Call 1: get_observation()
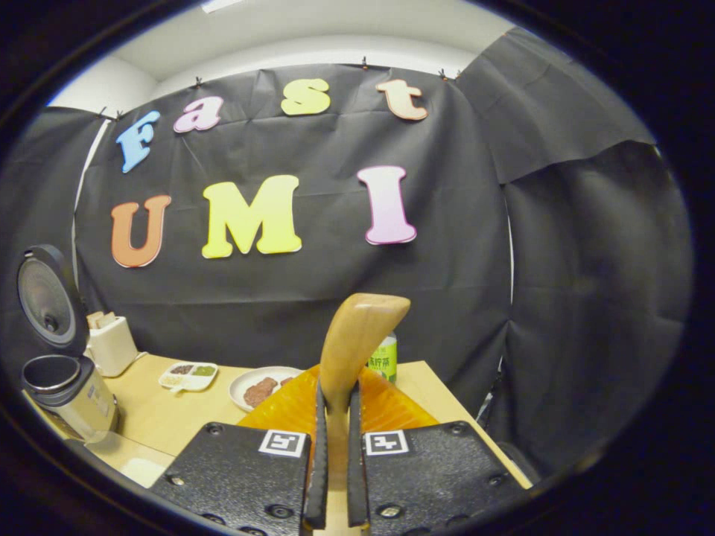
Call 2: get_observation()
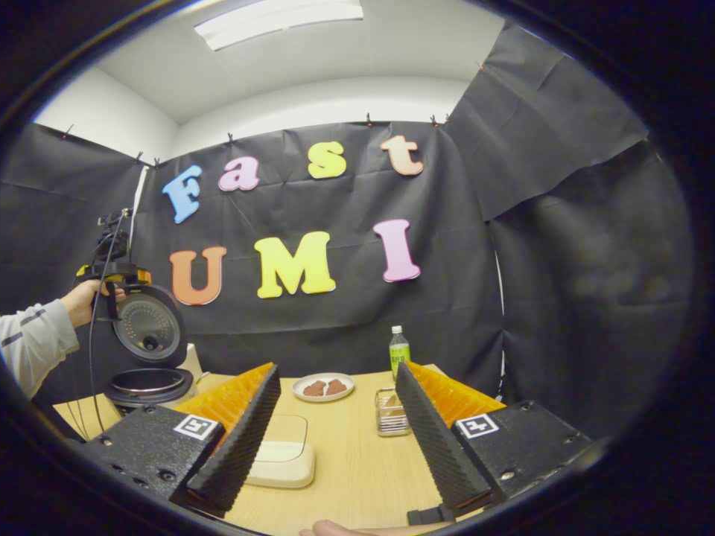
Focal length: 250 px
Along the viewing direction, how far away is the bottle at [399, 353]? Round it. ~0.69 metres.
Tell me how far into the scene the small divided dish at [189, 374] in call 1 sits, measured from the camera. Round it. ~0.48 metres.
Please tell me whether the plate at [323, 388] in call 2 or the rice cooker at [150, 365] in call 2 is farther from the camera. The plate.
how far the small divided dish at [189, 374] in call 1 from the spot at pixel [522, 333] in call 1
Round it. ~1.10 metres.
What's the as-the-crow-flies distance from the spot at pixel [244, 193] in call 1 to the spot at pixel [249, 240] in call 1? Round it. ~0.21 metres.
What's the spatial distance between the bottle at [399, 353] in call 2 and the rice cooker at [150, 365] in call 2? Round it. ~0.74 metres.
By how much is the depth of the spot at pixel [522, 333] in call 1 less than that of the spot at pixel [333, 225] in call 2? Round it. 0.43 metres.
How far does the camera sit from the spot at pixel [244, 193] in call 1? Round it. ~0.75 metres.
